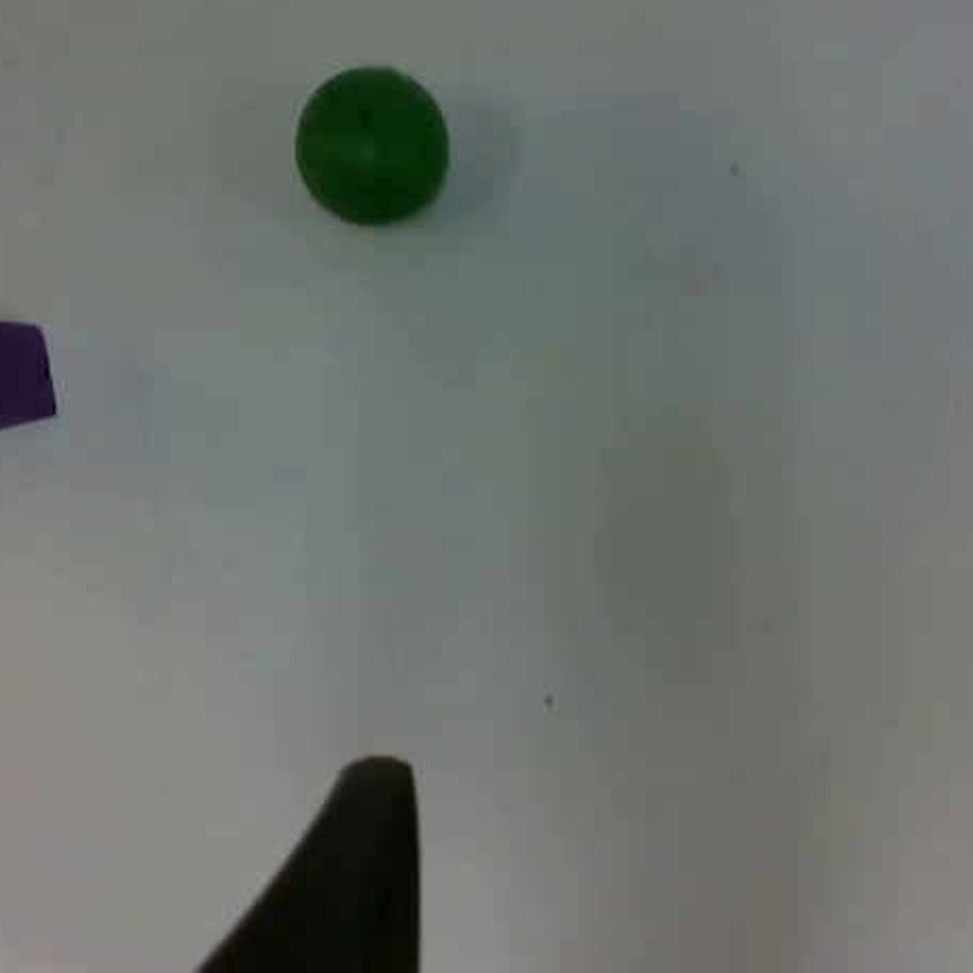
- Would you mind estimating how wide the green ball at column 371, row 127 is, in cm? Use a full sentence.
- To fit around the green ball at column 371, row 127, the fingers should spread 4.2cm.
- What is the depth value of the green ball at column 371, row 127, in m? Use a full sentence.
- In camera coordinates, the green ball at column 371, row 127 has a depth of 0.356m.
